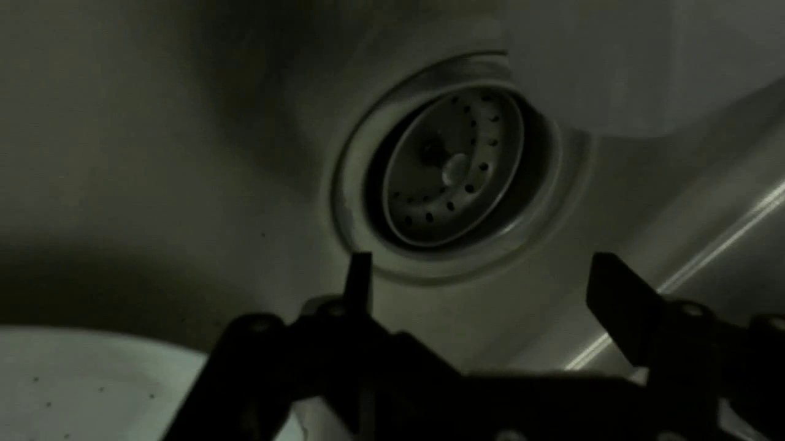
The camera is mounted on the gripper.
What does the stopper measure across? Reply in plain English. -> That'd be about 7.3 cm.
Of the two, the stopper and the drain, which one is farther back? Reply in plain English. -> The drain lies farther out.
